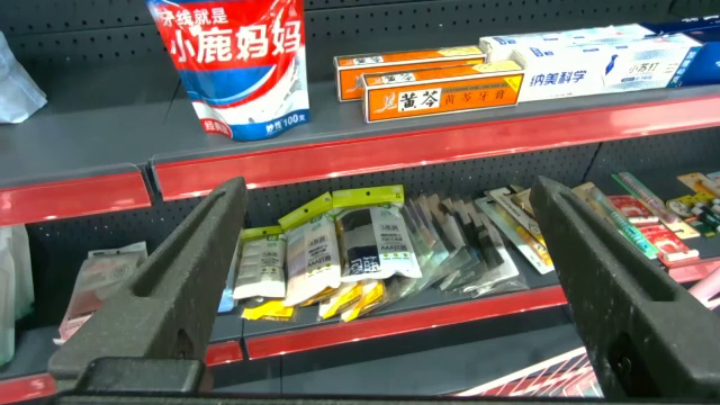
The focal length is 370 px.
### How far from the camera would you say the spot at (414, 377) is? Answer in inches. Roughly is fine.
Approximately 39 in.

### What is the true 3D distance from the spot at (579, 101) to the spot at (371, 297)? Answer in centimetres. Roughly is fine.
Straight line: 44 cm.

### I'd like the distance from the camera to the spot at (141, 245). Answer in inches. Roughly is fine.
That's 33 in.

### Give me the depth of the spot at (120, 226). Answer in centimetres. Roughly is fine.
Looks like 82 cm.

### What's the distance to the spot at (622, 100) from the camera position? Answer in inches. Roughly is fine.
18 in from the camera.

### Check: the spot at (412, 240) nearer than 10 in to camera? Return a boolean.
false

